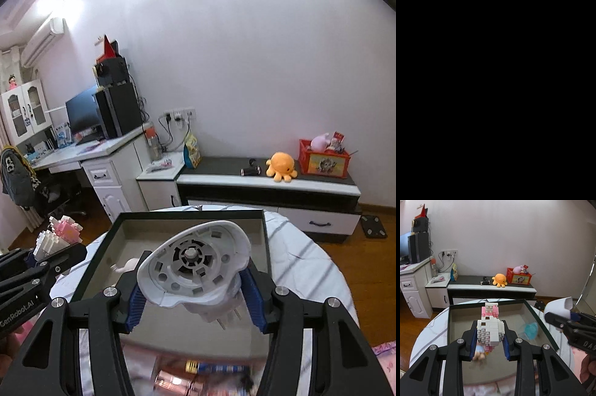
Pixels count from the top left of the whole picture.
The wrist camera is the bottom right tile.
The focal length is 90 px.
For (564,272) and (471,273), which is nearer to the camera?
(471,273)

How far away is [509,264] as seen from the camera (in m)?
1.33

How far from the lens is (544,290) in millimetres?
1770

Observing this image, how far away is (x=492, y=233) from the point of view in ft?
3.34

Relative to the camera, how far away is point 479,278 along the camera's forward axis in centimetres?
125.0

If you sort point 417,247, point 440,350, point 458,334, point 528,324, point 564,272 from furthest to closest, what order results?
point 564,272 > point 417,247 > point 528,324 > point 458,334 > point 440,350

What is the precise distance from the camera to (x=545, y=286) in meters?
1.72

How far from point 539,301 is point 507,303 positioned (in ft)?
5.42

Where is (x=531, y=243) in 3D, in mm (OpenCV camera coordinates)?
(534, -826, 1175)

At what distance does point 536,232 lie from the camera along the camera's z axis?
106.5 centimetres

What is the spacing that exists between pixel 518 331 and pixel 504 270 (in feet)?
3.95

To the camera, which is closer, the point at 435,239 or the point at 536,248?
the point at 435,239

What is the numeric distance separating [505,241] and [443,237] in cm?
86.5

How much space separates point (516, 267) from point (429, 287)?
118.0 cm

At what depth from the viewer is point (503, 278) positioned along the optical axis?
3.705 ft

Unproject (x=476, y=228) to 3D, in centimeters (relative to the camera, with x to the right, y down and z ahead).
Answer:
(-25.2, -89.6, 93.5)

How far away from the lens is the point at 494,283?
3.774ft
